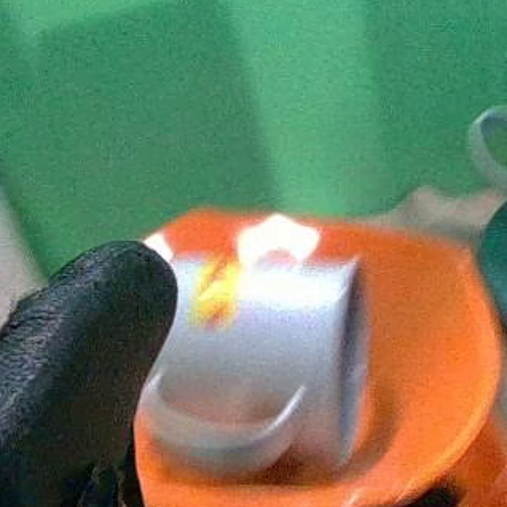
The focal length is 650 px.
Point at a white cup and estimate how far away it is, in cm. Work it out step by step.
Position in the image: (257, 378)
Edge pixels: (252, 471), (255, 265)
Apparent size = sqrt((255 - 252)^2 + (471 - 265)^2) = 206 px
Physical size: about 7.6 cm
Distance from the camera = focal length * physical size / apparent size = 650 * 7.6 / 206 = 24.0 cm
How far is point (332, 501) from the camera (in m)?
0.181
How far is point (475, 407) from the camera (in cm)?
22.1
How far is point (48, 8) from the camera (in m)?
0.374
